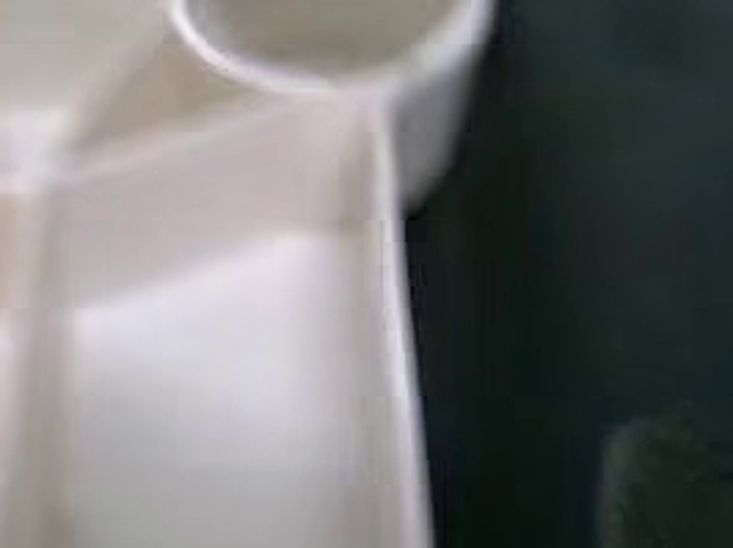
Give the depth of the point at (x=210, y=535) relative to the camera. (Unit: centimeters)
17.5 cm

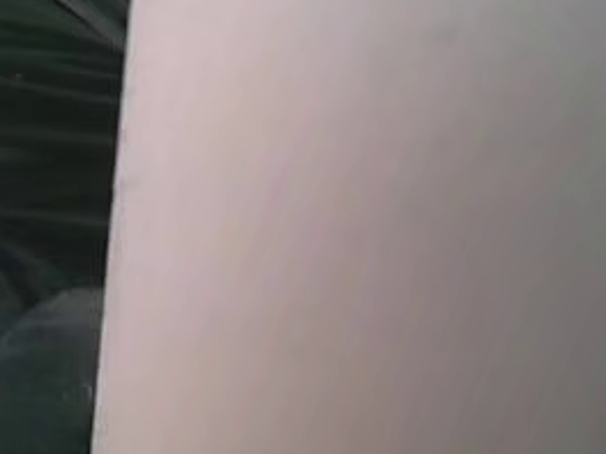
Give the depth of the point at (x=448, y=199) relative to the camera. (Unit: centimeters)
4.9 cm

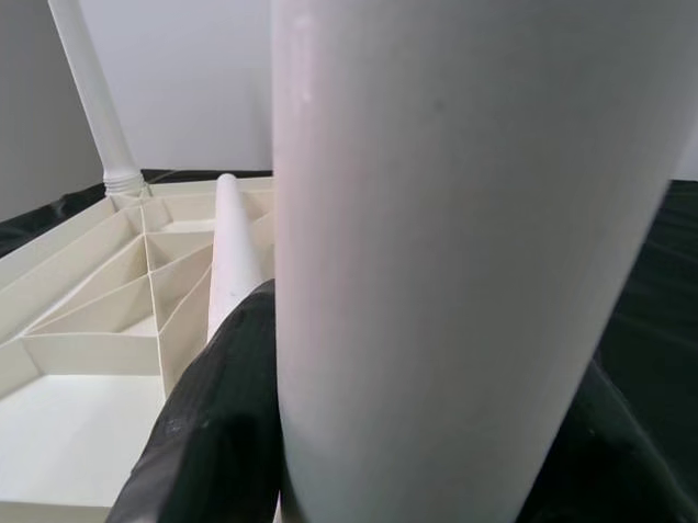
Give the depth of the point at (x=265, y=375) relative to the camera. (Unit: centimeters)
6.2 cm

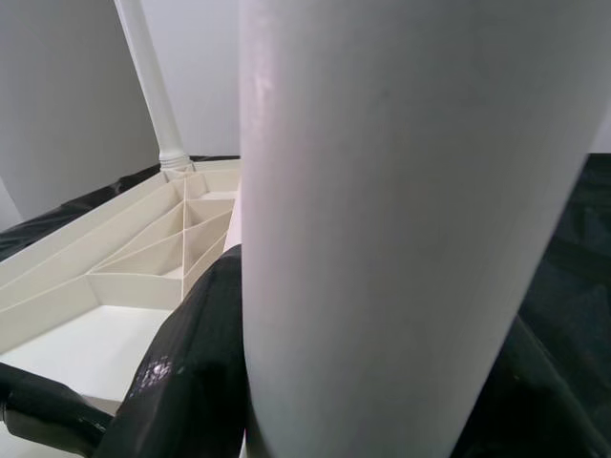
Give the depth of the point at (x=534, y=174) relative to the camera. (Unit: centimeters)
4.8 cm

